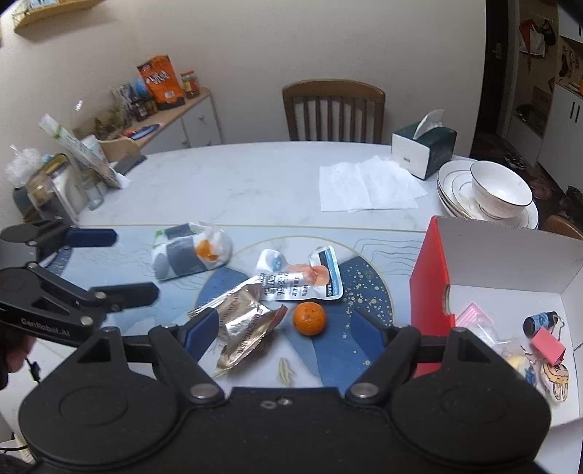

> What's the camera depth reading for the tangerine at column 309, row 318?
10.8 inches
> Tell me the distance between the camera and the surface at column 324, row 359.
10.6 inches
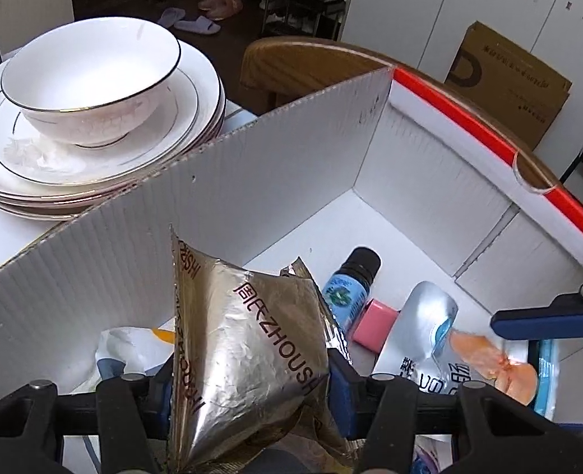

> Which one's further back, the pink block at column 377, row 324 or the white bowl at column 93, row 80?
the white bowl
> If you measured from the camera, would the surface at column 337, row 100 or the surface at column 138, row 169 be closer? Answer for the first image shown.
the surface at column 138, row 169
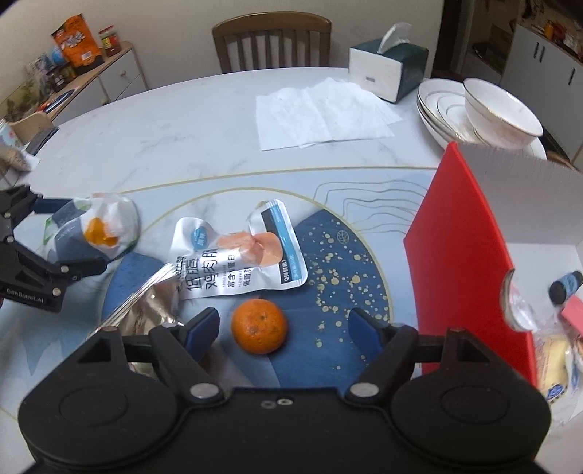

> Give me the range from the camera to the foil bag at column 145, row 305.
6.2 inches
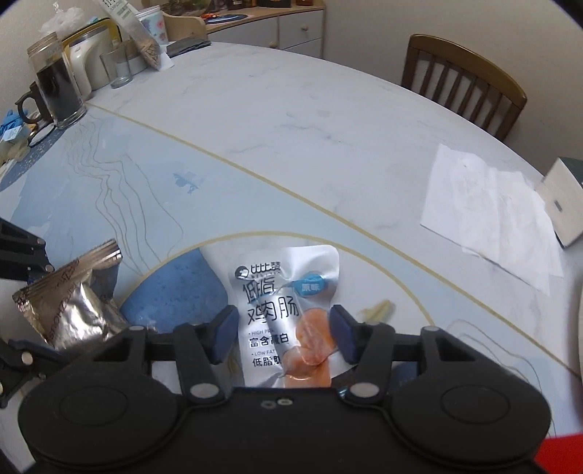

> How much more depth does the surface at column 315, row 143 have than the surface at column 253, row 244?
2.5 inches
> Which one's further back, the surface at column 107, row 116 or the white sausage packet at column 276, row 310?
the surface at column 107, row 116
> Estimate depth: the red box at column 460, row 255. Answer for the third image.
5.0 inches
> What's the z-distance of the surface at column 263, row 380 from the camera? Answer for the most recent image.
5.4 inches
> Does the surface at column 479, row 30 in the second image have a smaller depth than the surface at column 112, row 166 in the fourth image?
no
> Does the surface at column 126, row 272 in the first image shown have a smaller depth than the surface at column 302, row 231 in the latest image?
no
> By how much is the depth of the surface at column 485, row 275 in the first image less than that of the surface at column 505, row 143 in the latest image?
16.6 inches
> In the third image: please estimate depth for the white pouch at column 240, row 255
8.1 inches
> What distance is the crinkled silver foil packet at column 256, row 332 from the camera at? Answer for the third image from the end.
4.9 inches
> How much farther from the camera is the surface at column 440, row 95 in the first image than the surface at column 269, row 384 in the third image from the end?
32.1 inches
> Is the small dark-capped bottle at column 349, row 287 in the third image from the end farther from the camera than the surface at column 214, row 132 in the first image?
no
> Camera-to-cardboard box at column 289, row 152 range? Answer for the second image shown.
8.1 inches
